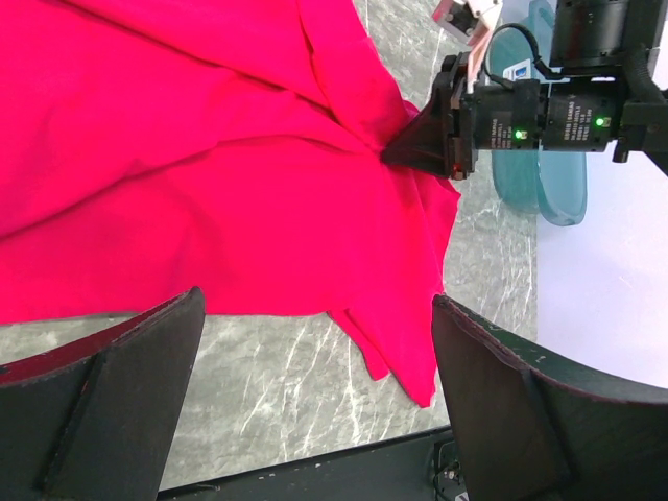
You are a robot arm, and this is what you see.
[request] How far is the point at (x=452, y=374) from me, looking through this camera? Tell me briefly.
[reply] Roughly 0.121 m.
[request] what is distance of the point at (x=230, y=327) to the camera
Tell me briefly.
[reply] Maybe 0.329 m.
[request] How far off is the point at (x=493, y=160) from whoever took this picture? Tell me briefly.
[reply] It's about 0.682 m away.
